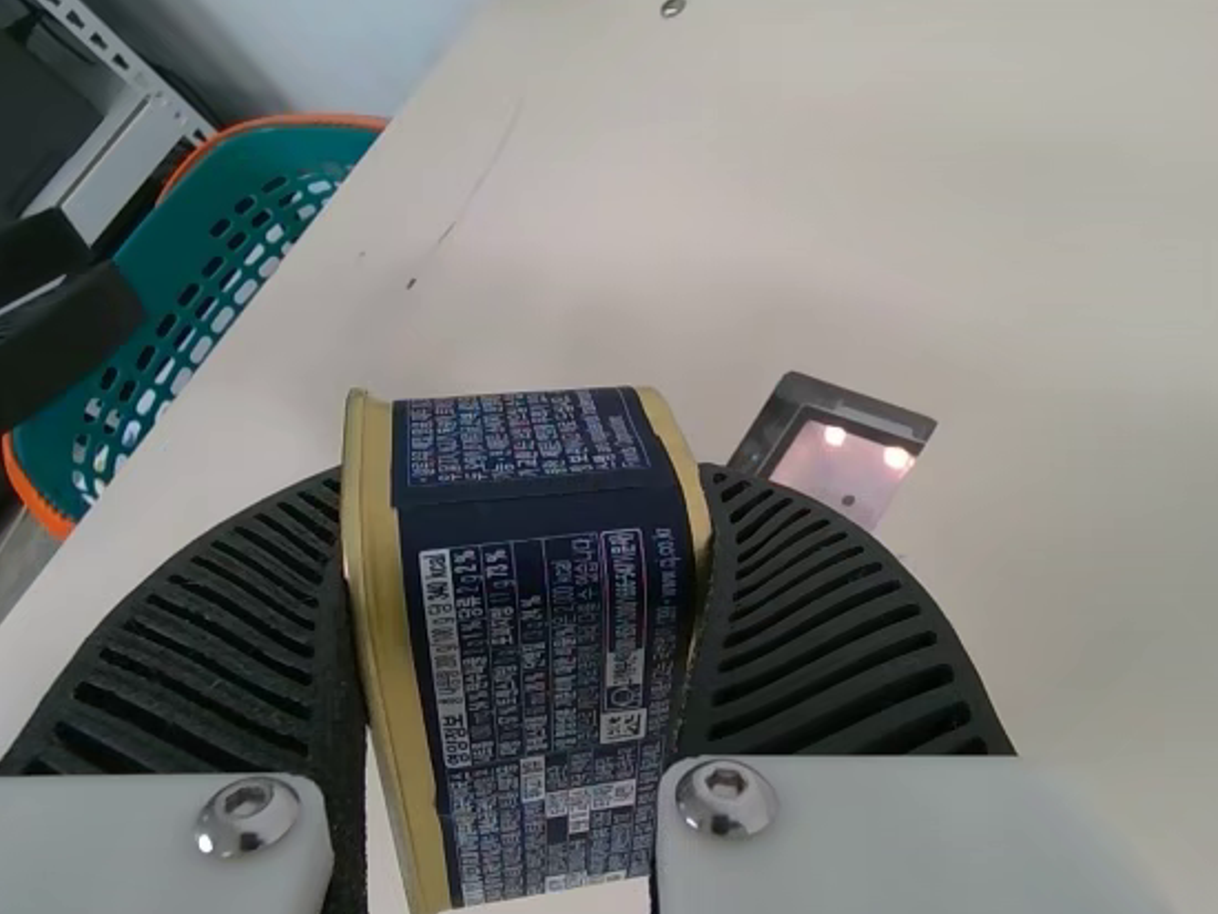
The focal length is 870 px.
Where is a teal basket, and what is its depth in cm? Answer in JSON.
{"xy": [215, 237], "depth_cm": 79.1}
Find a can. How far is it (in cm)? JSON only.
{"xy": [525, 530], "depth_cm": 10.3}
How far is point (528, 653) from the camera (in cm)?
10.7
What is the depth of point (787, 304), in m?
0.346
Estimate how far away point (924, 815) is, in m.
0.061
